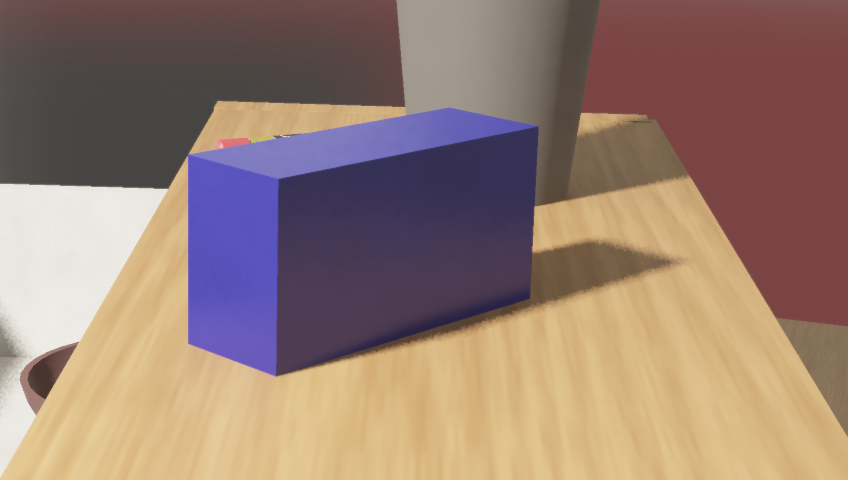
Say how much deeper the spot at pixel <69, 322> sits than the spot at pixel <380, 411>. Reply in plain English. Answer: The spot at pixel <69, 322> is farther by 360 mm.
Depth to the block seen at <357, 235>, please. Reply in plain English. Answer: About 474 mm from the camera.
Please report the distance between the lens and the spot at pixel <348, 167>. Reply in plain English. Answer: Somewhere near 466 mm.
How far away from the viewer does the spot at pixel <348, 343> sit? Reply in plain English. Answer: Maybe 480 mm.
Camera-to-spot at pixel <527, 289> range? Reply in plain English. Answer: 533 mm from the camera.
